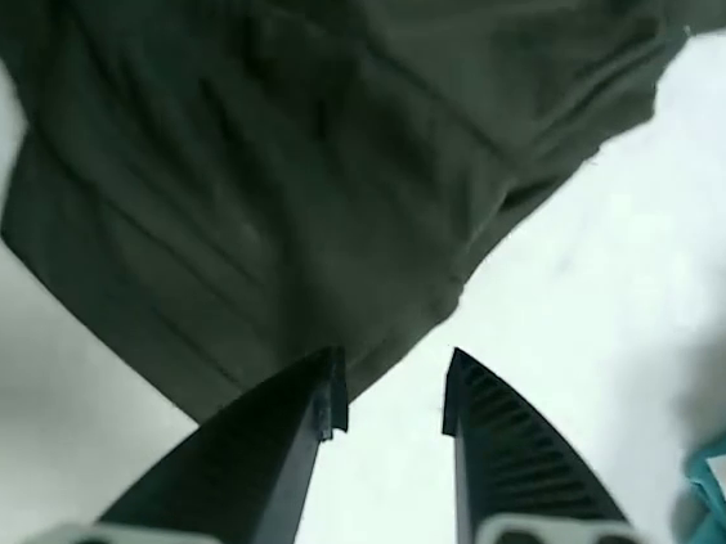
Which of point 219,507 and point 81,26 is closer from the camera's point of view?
point 219,507

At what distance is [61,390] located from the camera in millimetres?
183

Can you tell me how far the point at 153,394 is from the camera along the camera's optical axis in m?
0.184

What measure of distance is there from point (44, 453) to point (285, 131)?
0.128 m

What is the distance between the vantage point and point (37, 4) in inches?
6.14

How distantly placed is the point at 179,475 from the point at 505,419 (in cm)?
5.8

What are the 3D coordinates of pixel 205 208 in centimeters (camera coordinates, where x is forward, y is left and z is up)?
(17.1, 4.6, 1.8)

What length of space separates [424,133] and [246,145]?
0.050 m

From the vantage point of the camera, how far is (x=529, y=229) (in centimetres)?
17.5

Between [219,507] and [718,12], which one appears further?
[718,12]

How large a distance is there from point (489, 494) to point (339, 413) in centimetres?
5.0

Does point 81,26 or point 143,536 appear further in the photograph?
point 81,26

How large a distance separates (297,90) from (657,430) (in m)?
0.160

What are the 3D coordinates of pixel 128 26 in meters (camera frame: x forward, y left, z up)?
(0.158, 0.062, 0.065)

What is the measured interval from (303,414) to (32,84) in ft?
0.400

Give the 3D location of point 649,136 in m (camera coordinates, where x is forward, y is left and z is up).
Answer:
(0.169, -0.084, 0.039)

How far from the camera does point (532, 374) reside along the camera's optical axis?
188mm

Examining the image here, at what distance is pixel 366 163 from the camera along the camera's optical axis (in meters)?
0.168

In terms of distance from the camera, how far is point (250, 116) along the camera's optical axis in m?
0.164

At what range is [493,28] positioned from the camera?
0.160 m

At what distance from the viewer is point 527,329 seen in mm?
183
